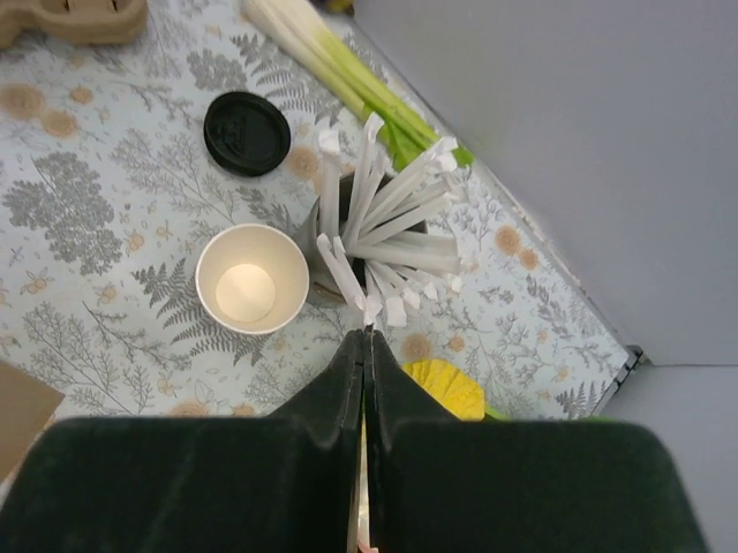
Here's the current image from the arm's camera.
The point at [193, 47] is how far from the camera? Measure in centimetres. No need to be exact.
about 52 centimetres
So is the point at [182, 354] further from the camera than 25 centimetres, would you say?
yes
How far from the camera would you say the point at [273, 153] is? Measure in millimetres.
about 503 millimetres
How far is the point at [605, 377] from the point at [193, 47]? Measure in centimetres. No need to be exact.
about 68 centimetres
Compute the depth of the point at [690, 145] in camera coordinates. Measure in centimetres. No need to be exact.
about 43 centimetres
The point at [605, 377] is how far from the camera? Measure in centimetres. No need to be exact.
about 64 centimetres
